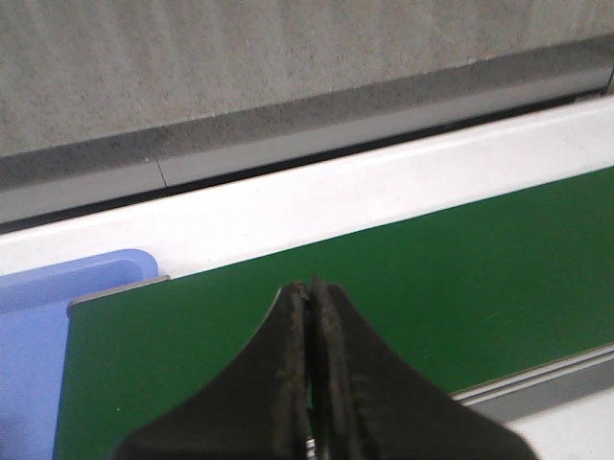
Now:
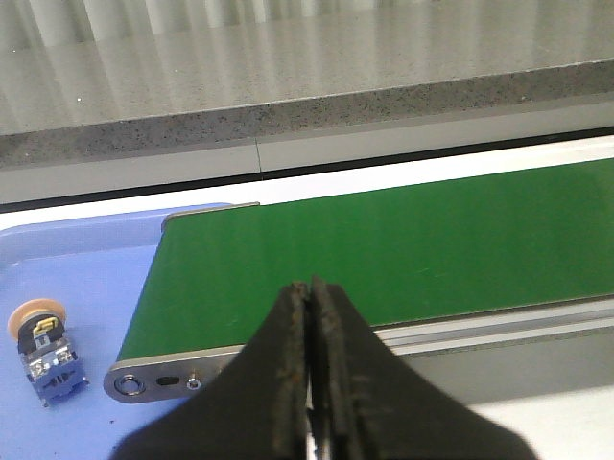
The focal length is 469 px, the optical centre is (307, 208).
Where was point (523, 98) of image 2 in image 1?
[421, 97]
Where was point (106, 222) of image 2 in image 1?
[3, 286]
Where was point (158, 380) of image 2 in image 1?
out of view
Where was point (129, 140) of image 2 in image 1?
[10, 175]
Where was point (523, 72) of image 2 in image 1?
[421, 74]
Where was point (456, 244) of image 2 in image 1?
hidden
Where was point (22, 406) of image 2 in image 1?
out of view
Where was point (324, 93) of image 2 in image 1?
[224, 108]
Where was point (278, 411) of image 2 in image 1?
on the gripper
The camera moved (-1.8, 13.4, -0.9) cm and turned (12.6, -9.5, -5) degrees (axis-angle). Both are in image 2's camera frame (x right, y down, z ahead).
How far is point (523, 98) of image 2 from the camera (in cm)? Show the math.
Match in image 1: (421, 97)
Lens distortion: small
With the camera's turn undone = (421, 97) rotated by (-12.6, 9.5, 5) degrees = (509, 213)
Disparity in y = 213 − 98 = 115 px
Pixels from centre = 213 − 208 = 5 px
Depth = (focal length × move down − pixels from centre × move ahead) / disparity = (469 × 13.4 − 5 × (-0.9)) / 115 = (6284.6 − (-4.5)) / 115 = 6289.1 / 115 = 54.7 cm
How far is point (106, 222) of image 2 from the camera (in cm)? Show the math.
Match in image 1: (3, 286)
Lens distortion: small
With the camera's turn undone = (3, 286) rotated by (-12.6, 9.5, 5) degrees = (81, 362)
Disparity in y = 362 − 222 = 140 px
Pixels from centre = 362 − 208 = 154 px
Depth = (focal length × move down − pixels from centre × move ahead) / disparity = (469 × 13.4 − 154 × (-0.9)) / 140 = (6284.6 − (-138.6)) / 140 = 6423.2 / 140 = 45.9 cm
